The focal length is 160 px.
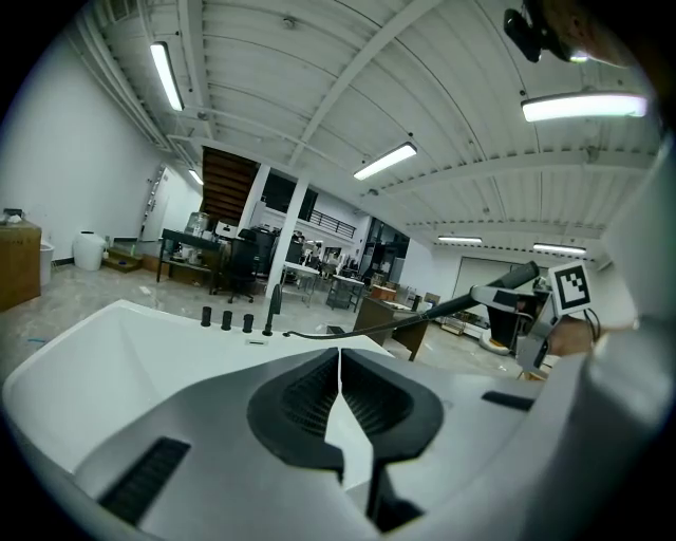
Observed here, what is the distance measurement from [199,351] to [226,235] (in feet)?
12.233

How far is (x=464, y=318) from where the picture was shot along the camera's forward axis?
4186 mm

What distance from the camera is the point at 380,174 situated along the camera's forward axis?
2815mm

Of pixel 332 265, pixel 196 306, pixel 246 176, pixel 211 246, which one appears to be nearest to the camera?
pixel 196 306

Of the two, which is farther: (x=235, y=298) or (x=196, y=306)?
(x=235, y=298)

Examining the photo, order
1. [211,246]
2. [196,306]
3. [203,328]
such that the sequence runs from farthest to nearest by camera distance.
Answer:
1. [211,246]
2. [196,306]
3. [203,328]

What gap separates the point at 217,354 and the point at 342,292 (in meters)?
3.715

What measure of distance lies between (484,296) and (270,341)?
84.7 centimetres

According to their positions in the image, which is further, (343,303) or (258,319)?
(343,303)

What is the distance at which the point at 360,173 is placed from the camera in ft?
7.984

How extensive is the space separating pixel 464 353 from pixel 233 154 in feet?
22.314

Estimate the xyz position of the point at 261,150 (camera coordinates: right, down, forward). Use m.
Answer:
(-1.541, -2.422, 2.609)

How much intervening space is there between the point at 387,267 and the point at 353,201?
8.790ft

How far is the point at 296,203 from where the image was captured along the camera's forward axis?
10.493 ft

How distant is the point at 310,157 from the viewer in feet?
9.233

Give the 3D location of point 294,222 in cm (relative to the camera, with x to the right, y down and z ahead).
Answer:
(-91.5, -100.5, 322.2)

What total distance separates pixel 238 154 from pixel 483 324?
8076mm

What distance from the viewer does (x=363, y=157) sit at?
2.461m

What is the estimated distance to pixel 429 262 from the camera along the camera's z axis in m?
5.208

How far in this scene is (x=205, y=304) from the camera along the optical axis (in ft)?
6.233

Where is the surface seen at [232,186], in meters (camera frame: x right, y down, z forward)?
(-2.668, -2.136, 3.377)

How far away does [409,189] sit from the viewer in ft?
8.751

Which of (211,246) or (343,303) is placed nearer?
(211,246)
